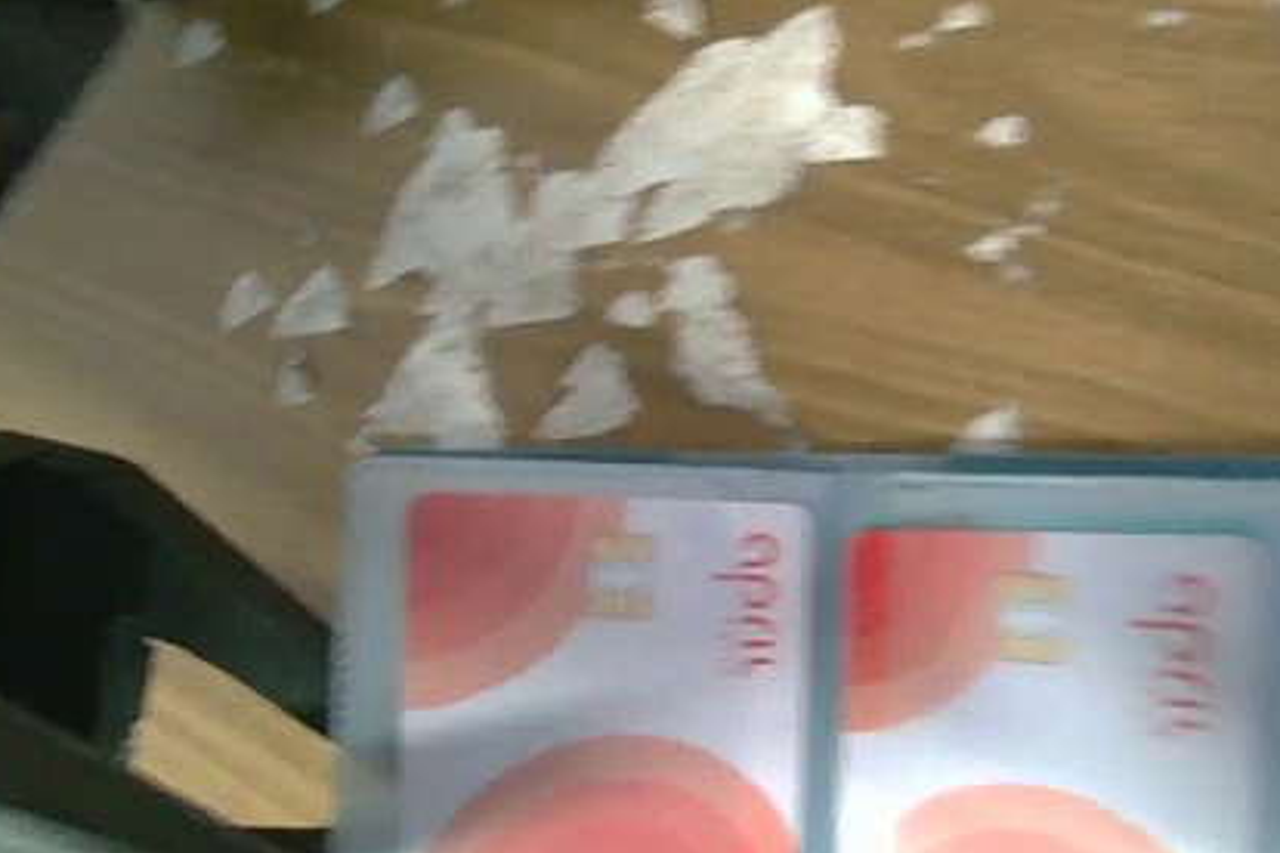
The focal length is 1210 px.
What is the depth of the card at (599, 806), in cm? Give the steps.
Actual span ≈ 5.4 cm
Edges: (396, 799), (798, 813)
Span in pixels = √((798 − 396)² + (813 − 799)²) = 402 px
Distance from the camera = focal length × actual span / span in pixels = 1210 × 5.4 / 402 = 16.3 cm
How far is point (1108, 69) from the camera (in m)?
0.162
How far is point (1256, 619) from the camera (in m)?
0.138
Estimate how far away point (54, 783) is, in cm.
9.9
